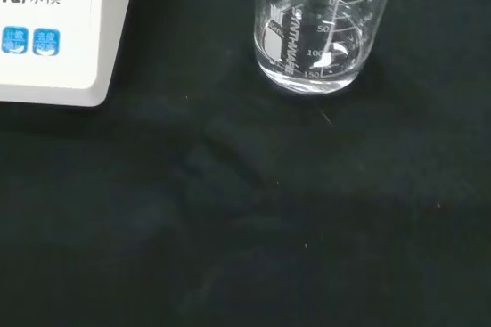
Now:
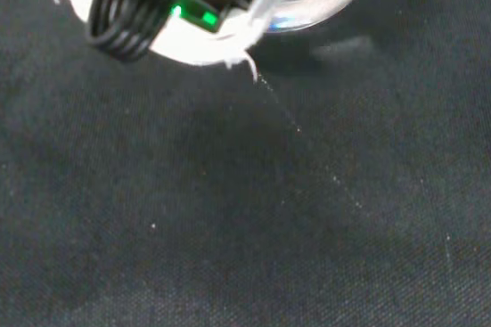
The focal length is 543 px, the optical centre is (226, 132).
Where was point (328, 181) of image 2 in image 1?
[359, 168]
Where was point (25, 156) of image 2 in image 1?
[213, 147]
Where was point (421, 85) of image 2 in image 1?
[406, 126]
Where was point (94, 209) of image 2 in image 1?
[247, 174]
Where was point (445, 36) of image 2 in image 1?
[420, 103]
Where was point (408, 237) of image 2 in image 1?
[396, 195]
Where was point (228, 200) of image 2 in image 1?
[311, 174]
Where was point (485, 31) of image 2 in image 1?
[440, 101]
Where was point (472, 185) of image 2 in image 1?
[428, 174]
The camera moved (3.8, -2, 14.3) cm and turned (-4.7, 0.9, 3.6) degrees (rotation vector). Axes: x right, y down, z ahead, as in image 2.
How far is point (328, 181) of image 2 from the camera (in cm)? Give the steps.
Match in image 1: (359, 168)
Lens distortion: small
With the camera's turn undone = (359, 168) rotated by (4.7, -0.9, -3.6) degrees = (350, 115)
Shift in y = 115 - 181 = -66 px
Pixels from centre = 115 - 132 = -17 px
Depth = (focal length · move down - pixels from centre · move ahead) / shift = (543 · (-2) - (-17) · 14.3) / (-66) = (-1086 - (-243.1)) / (-66) = -842.9 / (-66) = 12.8 cm
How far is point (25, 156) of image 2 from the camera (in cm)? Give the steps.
Match in image 1: (213, 147)
Lens distortion: small
With the camera's turn undone = (213, 147) rotated by (4.7, -0.9, -3.6) degrees = (204, 104)
Shift in x = 204 - 25 = 179 px
Pixels from centre = 204 - 226 = -22 px
Depth = (focal length · move right - pixels from centre · move ahead) / shift = (543 · 3.8 - (-22) · 14.3) / 179 = (2063.4 - (-314.6)) / 179 = 2378 / 179 = 13.3 cm
